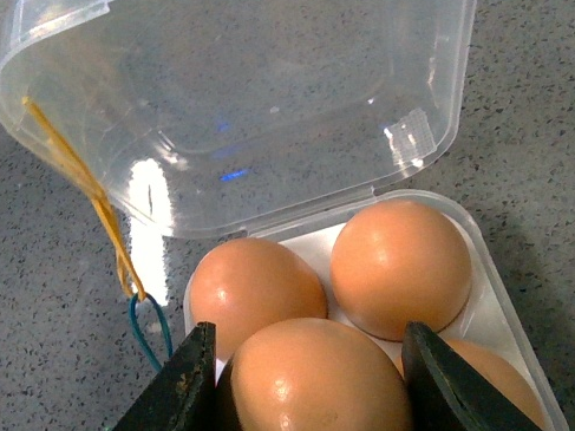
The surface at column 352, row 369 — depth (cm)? 8.4
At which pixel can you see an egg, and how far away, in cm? column 314, row 411, 7.9 centimeters
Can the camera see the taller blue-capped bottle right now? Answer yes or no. No
